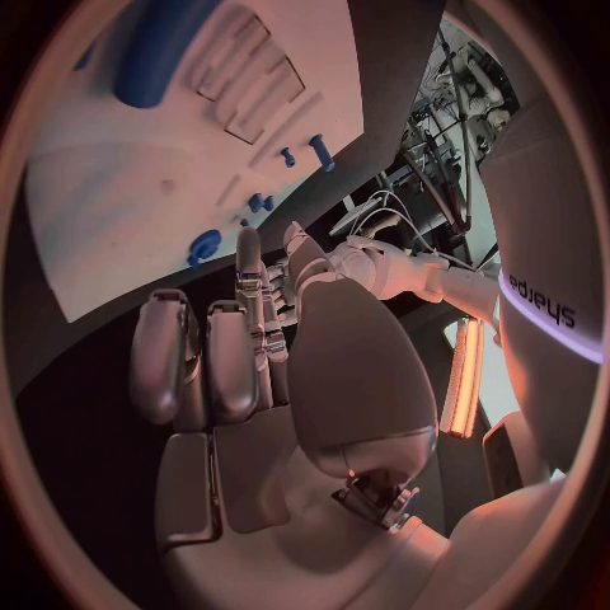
Prompt: depth of the surface at (365, 191)
In cm, please. Leave out the unit.
Response: 150.9

Prompt: Would the surface at (280, 117) be farther from the viewpoint than the surface at (315, 202)? Answer yes or no.
Response: no

Prompt: Quick check: how far is the surface at (315, 202) from the surface at (362, 176)? In cm, please. Leave out the unit.
Response: 19.0

Prompt: What depth does the camera see the surface at (362, 176) at? In cm, please. Leave out the unit.
Response: 50.2

Prompt: What distance is the surface at (409, 320) from the camera at? In cm, please. Leave out the unit.
Response: 293.3

Prompt: What's farther from the viewpoint: the surface at (346, 223) or the surface at (191, 149)?
Response: surface at (346, 223)

Prompt: What's the as-the-crow-flies distance from the surface at (280, 117) to the surface at (365, 191)? In cm, please. Leave out the unit.
Response: 171.0

